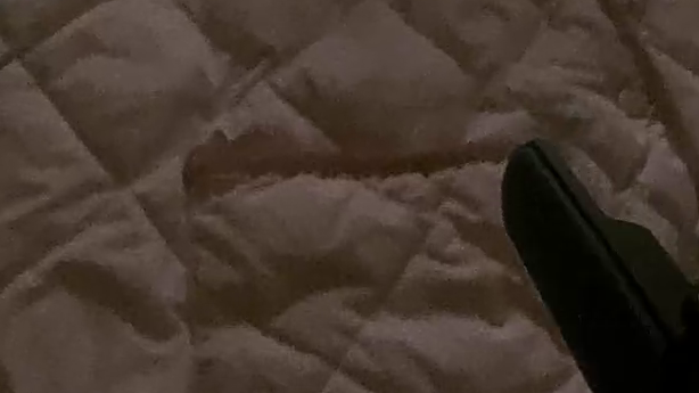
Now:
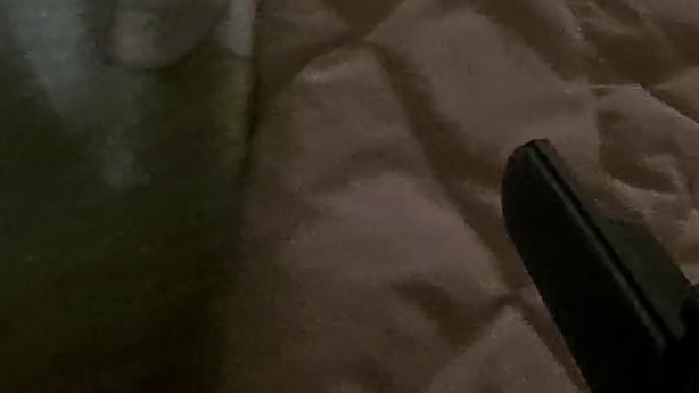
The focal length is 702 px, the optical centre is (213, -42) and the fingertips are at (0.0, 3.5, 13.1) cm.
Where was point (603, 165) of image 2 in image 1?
out of view
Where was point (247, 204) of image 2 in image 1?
out of view
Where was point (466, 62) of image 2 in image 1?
[45, 346]
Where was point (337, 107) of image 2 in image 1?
out of view
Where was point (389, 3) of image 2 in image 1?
out of view
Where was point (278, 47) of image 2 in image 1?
out of view
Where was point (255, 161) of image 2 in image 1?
out of view
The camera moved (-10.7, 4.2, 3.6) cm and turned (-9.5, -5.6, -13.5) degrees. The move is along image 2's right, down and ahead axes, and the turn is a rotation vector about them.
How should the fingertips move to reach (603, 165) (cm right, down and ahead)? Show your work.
Match in image 1: out of view, so can't triangulate
Depth ≈ 13.8 cm
Right of the camera ≈ 8.9 cm
Down from the camera ≈ 4.8 cm
Offset = (right, down, depth) - fingertips = (8.9, 4.8, 13.8) - (0.0, 3.5, 13.1) = (8.9, 1.3, 0.7) cm
If I closed now, would that point be between the fingertips? no
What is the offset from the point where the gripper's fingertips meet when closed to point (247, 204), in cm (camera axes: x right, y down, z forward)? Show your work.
Match in image 1: out of view, so can't triangulate
Depth ≈ 14.2 cm
Right of the camera ≈ 0.7 cm
Down from the camera ≈ 5.2 cm
Offset = (right, down, depth) - fingertips = (0.7, 5.2, 14.2) - (0.0, 3.5, 13.1) = (0.7, 1.7, 1.1) cm
If I closed now, would that point be between the fingertips? no
